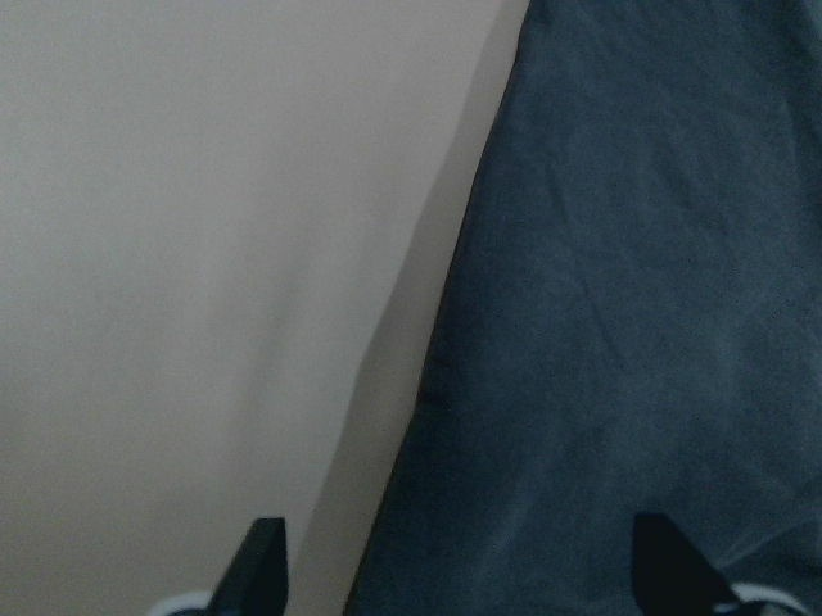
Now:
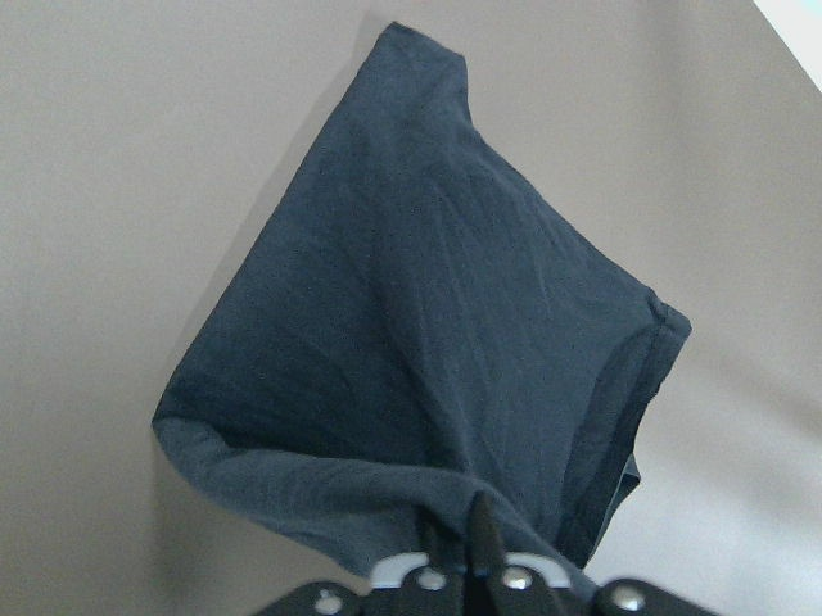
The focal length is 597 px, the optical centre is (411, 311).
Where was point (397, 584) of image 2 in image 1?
moved
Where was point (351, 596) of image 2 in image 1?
on the gripper
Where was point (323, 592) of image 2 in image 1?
on the gripper
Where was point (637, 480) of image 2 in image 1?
out of view
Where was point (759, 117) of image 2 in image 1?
out of view
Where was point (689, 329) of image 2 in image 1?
out of view
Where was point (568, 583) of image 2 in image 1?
on the gripper
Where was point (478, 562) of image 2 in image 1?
on the gripper
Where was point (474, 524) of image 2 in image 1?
on the gripper
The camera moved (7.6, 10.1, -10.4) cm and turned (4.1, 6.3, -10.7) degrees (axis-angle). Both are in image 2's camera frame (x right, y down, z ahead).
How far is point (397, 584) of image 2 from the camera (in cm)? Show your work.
Same point in image 1: it moved, so can't triangulate
Depth by eye ≈ 11.5 cm
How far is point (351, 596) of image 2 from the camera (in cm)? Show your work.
Same point in image 1: it moves with the camera, so can't triangulate
Depth by eye ≈ 10.8 cm
